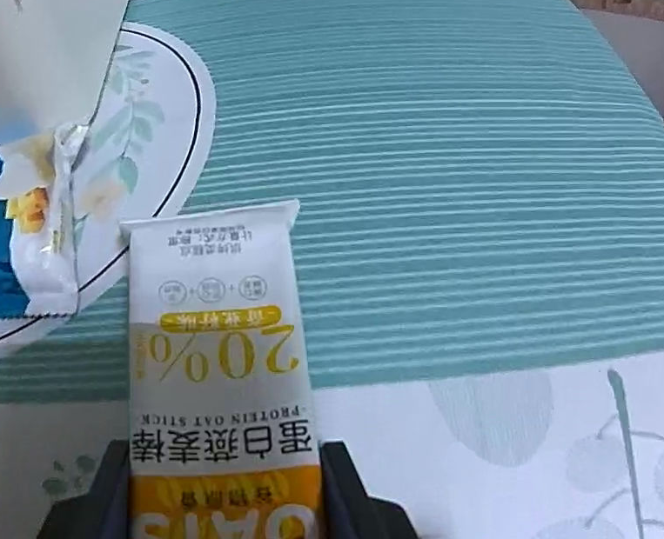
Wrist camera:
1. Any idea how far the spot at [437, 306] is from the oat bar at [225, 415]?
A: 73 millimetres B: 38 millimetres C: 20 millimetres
A: 73 millimetres
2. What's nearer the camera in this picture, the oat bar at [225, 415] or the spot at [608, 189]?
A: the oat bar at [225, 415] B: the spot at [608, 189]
A: the oat bar at [225, 415]
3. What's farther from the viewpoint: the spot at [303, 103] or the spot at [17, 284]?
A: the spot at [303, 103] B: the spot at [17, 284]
A: the spot at [303, 103]
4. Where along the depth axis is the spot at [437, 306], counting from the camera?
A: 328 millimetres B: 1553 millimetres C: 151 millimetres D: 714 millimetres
C: 151 millimetres
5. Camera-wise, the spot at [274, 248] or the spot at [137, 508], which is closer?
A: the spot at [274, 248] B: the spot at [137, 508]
B: the spot at [137, 508]
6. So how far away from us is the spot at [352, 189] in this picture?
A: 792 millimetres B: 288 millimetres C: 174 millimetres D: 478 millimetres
C: 174 millimetres
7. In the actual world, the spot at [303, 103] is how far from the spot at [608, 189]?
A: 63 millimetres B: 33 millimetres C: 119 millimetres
C: 119 millimetres
